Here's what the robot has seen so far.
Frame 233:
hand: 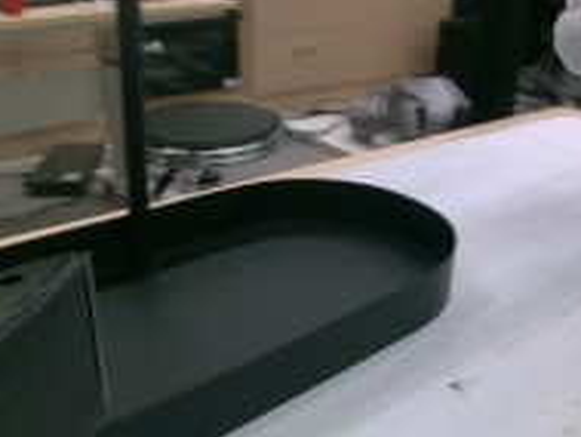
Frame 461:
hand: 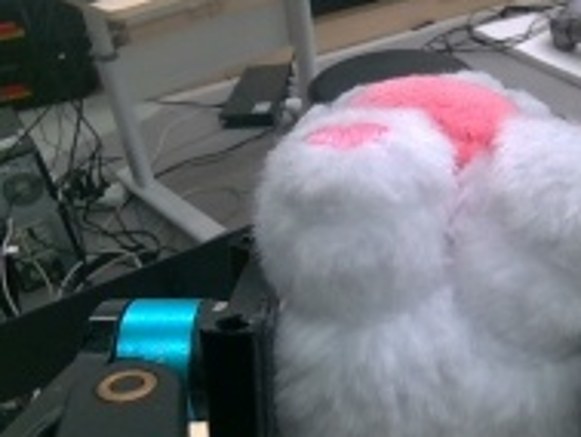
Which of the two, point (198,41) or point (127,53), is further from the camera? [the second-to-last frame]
point (198,41)

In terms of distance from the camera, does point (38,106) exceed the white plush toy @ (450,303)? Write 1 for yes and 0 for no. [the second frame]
1

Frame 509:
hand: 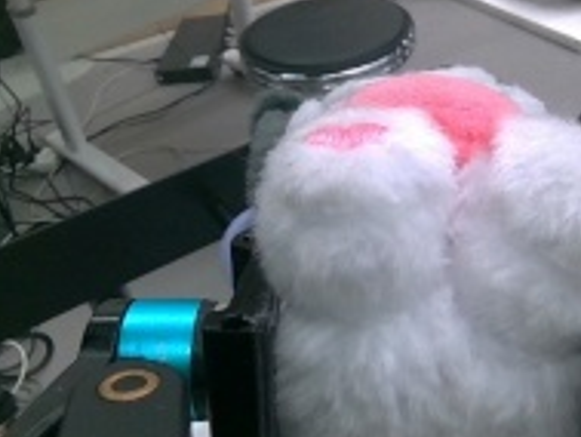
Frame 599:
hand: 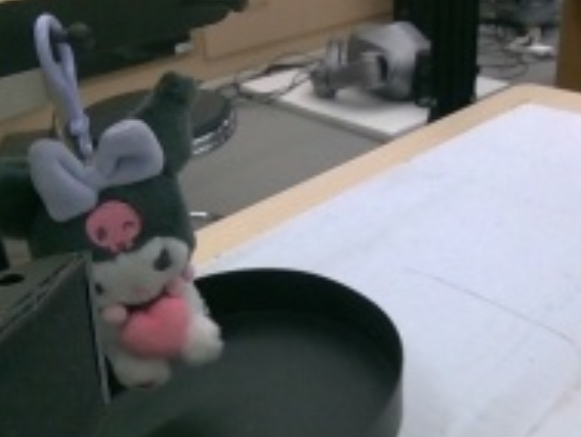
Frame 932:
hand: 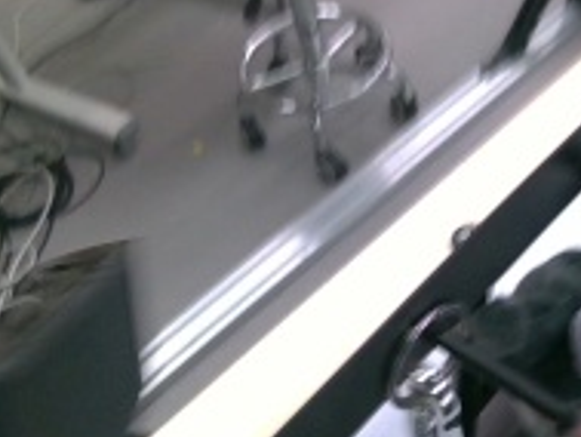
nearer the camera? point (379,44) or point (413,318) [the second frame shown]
point (413,318)

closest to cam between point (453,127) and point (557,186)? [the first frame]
point (557,186)

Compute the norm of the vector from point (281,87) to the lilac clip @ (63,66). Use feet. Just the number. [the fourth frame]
8.5

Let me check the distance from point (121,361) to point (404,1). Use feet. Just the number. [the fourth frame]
10.6

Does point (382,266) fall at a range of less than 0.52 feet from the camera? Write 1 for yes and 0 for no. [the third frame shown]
1

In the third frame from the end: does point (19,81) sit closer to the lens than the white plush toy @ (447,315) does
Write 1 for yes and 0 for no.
0

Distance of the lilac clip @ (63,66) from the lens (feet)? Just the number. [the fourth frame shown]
0.8

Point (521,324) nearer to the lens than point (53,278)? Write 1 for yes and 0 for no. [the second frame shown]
1

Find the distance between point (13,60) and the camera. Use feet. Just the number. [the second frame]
8.2

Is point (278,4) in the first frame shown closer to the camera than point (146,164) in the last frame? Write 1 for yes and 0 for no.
0

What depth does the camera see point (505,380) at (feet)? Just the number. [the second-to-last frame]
1.1

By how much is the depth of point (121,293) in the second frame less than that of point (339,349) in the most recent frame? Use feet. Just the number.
0.6

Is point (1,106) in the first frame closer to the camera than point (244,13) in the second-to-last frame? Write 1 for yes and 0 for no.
1

